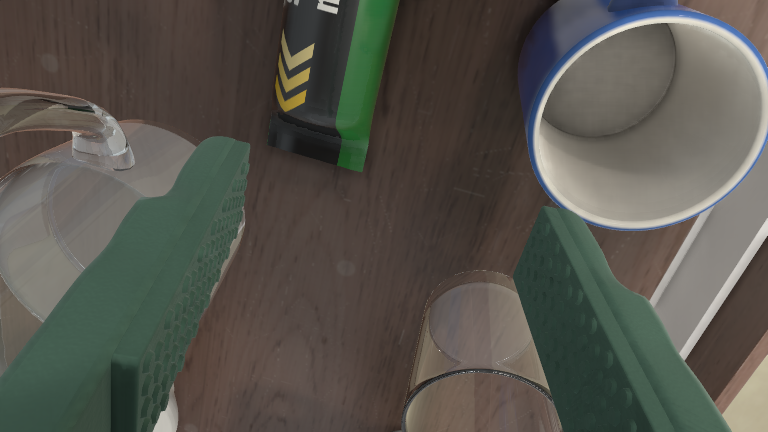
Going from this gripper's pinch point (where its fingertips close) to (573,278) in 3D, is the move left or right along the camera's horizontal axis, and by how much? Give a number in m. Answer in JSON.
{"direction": "right", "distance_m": 0.036}

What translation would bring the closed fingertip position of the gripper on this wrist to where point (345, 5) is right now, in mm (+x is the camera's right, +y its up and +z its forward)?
(-17, 82, 91)

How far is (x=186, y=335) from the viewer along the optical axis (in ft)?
0.324

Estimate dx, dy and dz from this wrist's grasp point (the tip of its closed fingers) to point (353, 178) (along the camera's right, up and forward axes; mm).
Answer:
(-19, 18, 185)

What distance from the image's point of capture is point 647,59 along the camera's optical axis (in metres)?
0.274

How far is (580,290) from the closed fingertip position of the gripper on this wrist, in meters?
0.053

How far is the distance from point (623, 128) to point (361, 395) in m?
0.248

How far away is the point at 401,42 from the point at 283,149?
8.1cm

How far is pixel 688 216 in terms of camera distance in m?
0.213

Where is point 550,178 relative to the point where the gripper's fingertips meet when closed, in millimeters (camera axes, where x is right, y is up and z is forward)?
(61, 10, 71)

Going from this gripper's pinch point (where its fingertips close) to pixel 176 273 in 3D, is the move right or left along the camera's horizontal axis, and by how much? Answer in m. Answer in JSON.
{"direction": "left", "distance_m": 0.032}

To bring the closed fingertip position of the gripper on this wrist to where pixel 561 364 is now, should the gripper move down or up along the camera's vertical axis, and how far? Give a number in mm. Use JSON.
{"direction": "down", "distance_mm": 32}

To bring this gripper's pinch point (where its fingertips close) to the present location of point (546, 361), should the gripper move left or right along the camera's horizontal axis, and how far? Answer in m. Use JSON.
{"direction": "right", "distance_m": 0.032}

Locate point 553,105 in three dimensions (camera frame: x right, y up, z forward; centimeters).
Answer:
(8.4, 5.5, 29.0)

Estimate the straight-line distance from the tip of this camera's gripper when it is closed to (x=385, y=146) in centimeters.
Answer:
17.7

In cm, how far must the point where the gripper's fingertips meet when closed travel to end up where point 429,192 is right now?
18.5

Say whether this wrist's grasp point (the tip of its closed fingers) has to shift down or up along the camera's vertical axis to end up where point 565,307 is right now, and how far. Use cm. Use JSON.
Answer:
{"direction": "down", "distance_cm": 2.2}

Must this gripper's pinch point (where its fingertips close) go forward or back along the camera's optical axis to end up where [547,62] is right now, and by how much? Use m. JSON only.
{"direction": "forward", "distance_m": 0.062}

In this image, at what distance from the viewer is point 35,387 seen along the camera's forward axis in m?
0.064

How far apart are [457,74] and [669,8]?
0.122m
